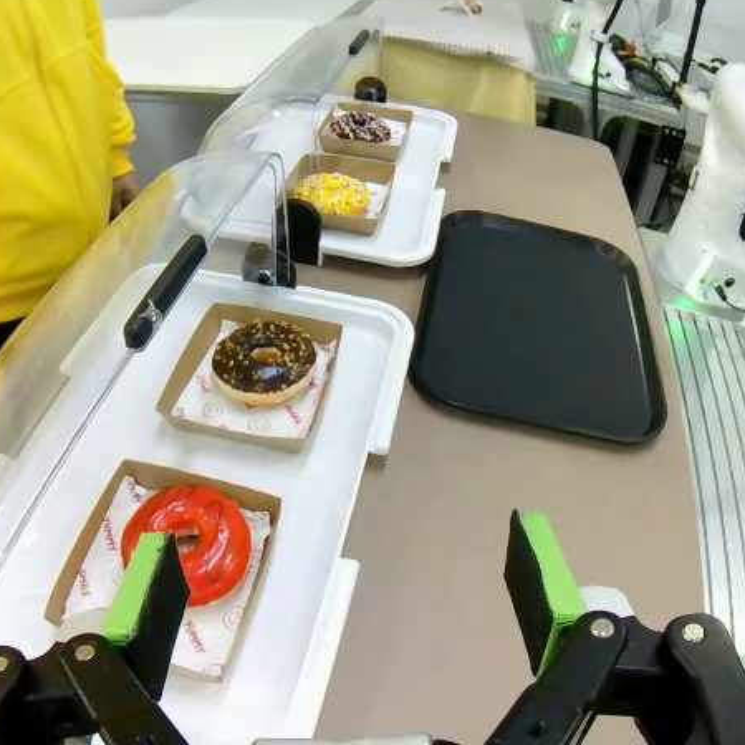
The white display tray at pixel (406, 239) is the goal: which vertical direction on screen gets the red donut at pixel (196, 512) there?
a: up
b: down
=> a: up
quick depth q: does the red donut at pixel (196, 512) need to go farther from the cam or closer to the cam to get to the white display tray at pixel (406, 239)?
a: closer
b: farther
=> b: farther
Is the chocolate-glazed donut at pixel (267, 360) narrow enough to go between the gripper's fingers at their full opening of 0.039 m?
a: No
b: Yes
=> a: No
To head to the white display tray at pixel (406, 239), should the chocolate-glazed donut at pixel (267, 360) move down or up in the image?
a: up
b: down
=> a: up
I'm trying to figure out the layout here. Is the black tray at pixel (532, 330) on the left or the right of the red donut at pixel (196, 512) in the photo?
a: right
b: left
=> a: right
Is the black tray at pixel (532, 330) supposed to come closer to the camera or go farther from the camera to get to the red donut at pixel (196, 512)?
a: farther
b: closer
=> b: closer
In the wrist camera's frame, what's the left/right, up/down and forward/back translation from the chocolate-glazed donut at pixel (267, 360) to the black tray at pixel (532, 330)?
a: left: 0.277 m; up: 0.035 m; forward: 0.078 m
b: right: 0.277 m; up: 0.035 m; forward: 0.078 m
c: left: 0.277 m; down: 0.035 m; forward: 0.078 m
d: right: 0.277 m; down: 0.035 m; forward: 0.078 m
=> b: right: 0.277 m; up: 0.035 m; forward: 0.078 m
